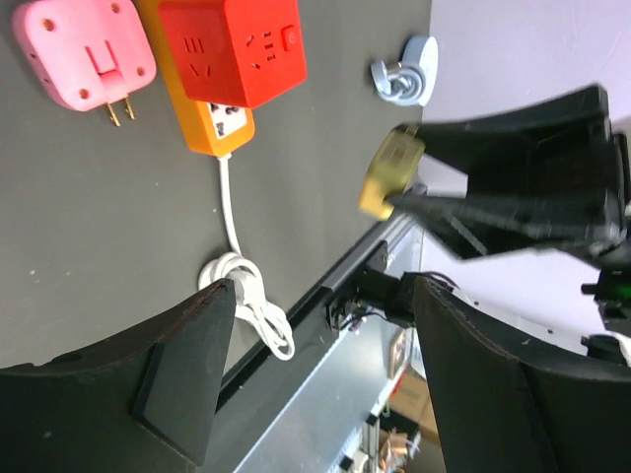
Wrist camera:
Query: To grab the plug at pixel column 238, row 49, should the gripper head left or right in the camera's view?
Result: left
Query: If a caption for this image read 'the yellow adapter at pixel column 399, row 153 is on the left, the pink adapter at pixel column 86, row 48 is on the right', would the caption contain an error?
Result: yes
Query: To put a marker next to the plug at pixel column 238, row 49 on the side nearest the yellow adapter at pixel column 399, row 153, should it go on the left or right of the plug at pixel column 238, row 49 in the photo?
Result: right
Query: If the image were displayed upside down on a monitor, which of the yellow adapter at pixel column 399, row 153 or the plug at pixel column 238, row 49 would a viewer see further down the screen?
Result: the plug
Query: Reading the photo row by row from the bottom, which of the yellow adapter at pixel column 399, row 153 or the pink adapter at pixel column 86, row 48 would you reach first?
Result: the yellow adapter
